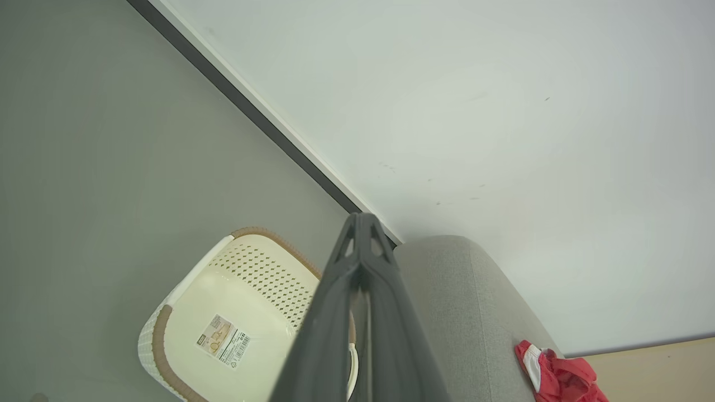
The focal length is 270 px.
Please report the distance between the lens and the seat at pixel (464, 312). No need to be exact.
~552 millimetres
Please report the distance between the lens and pixel (396, 180). No need to be exact.
~759 millimetres
Please report the distance between the lens and the basket at pixel (224, 301). No need to be exact.
~486 millimetres
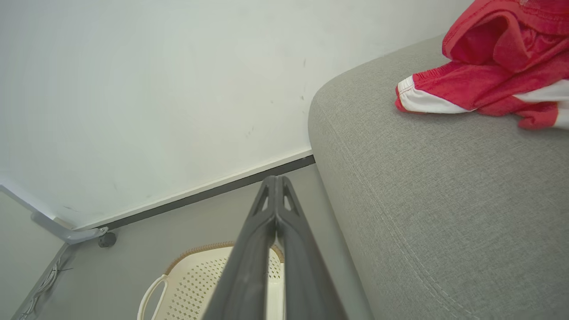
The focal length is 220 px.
Please report the distance between the lens and pixel (396, 44). No need to be exact.
~576 millimetres
Please report the distance between the lens and the clothing at pixel (480, 84). No need to be exact.
~208 millimetres
Please report the distance between the lens and pixel (354, 141). No need to be exact.
~310 millimetres
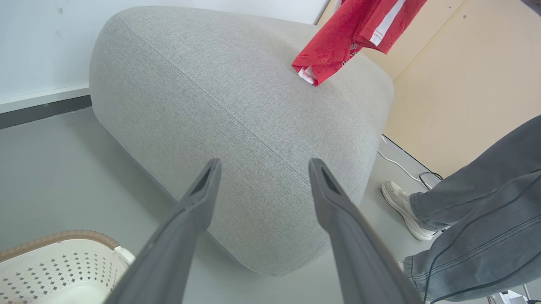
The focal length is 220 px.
Please report the distance between the lens and the red garment at pixel (336, 45). No need to be exact.
~385 millimetres
Please report the distance between the lens and the grey seat at pixel (227, 121). No need to be exact.
~318 millimetres
Please report the distance between the lens and pixel (268, 295). No need to be exact.
~484 millimetres
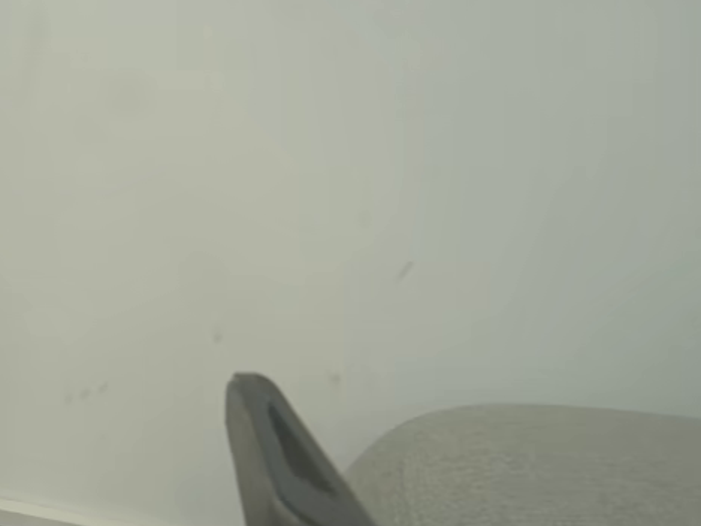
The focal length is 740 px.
Please report the distance between the lens and pixel (323, 103). No need to be exact.
~515 millimetres
Please report the distance between the lens and pixel (493, 396). No need to be exact.
~584 millimetres
Please report the distance between the lens and pixel (156, 195). No need to be exact.
~529 millimetres
